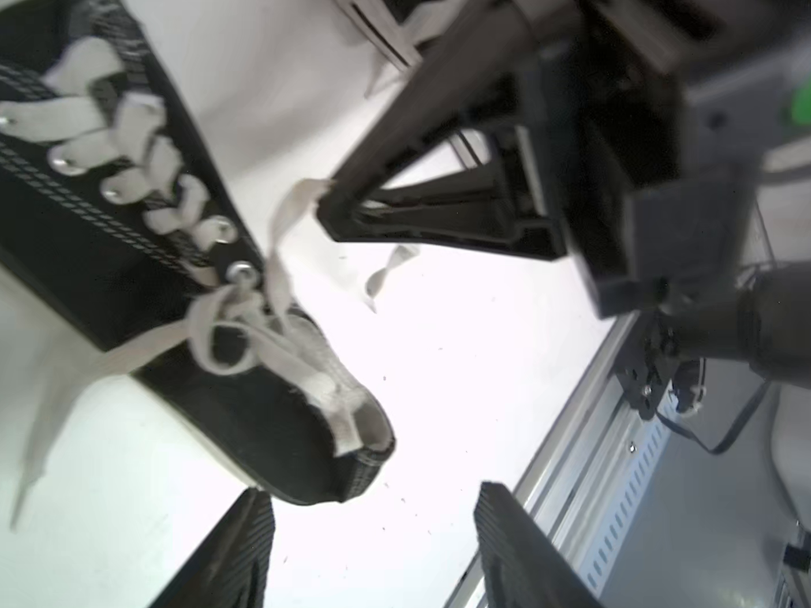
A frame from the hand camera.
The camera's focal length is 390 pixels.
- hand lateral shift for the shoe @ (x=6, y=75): 114 millimeters left
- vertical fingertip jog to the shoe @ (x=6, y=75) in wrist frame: 88 millimeters up
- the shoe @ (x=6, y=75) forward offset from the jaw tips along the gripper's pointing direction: 71 millimeters
